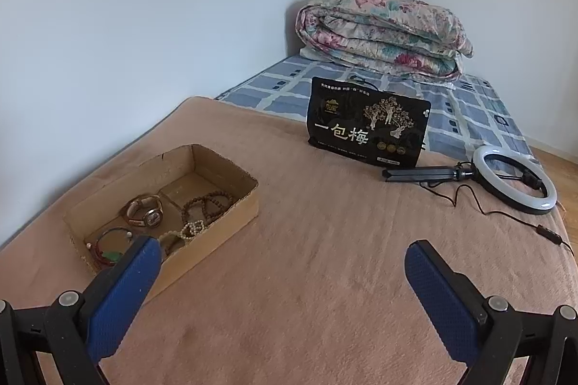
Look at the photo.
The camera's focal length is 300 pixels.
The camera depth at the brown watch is 43.2 cm.
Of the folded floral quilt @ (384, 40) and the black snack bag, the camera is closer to the black snack bag.
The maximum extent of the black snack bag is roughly 23.7 cm.
